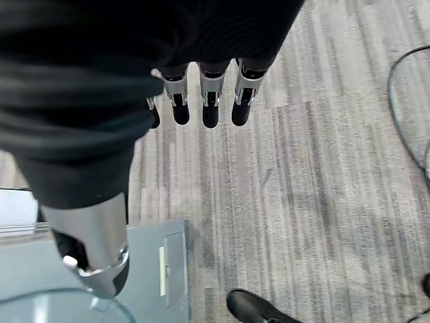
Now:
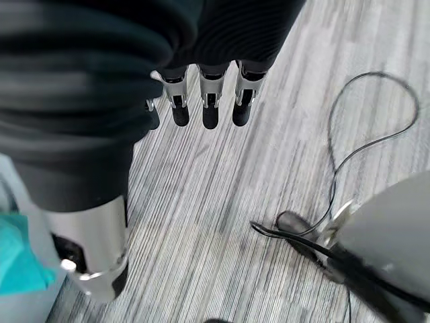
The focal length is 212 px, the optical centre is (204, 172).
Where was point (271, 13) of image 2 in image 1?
on the gripper
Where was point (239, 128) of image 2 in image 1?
[297, 138]
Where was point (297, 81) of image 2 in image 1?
[337, 64]
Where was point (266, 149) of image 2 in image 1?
[338, 148]
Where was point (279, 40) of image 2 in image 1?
on the gripper
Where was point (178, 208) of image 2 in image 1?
[269, 246]
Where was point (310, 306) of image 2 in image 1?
out of view
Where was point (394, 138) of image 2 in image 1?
out of view
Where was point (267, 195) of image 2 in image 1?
[365, 198]
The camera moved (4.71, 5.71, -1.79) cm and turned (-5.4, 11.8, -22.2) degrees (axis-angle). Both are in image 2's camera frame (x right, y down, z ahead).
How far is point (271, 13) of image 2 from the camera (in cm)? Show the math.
Match in image 1: it moves with the camera, so can't triangulate
Depth ≈ 7.7 cm
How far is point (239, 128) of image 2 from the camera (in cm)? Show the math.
Match in image 1: (297, 138)
Lens distortion: small
Without the rotation = (297, 138) rotated by (5.4, -11.8, 22.2) degrees = (259, 148)
Parallax in x = 259 - 239 = 20 px
Pixels from centre = 259 - 204 = 55 px
Depth = (focal length · move right - pixels from centre · move ahead) / parallax = (212 · 4.71 - 55 · (-1.79)) / 20 = (998.52 - (-98.45)) / 20 = 1096.97 / 20 = 54.8 cm
